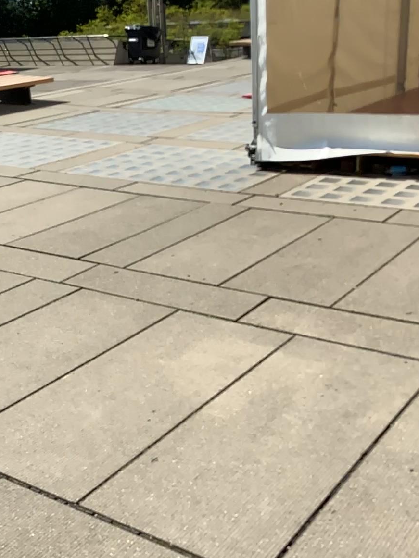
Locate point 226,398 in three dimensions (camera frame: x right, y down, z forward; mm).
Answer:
(76, 528, 3339)

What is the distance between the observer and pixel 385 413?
3170 mm

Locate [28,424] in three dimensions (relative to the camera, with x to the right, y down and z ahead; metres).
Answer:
(-0.77, 0.62, 3.19)

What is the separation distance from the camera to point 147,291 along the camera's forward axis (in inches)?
183

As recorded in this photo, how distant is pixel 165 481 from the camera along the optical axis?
2.76 metres

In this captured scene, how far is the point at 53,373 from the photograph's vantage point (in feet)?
11.9

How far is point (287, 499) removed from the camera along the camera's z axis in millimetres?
2623

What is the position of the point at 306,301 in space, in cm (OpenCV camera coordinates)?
(55, 13, 440)

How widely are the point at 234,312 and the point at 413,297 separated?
1.05 meters

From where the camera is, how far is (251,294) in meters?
4.51

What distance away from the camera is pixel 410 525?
2.47 m

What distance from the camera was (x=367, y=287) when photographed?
181 inches

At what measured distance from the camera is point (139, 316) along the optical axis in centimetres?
426
